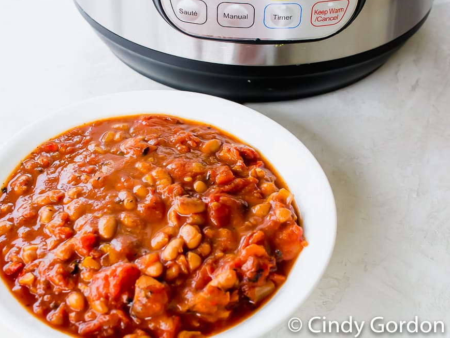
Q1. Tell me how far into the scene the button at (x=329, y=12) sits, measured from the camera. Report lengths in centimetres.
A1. 56.7

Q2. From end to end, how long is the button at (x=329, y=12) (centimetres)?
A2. 3.0

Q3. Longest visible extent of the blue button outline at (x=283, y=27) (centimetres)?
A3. 2.7

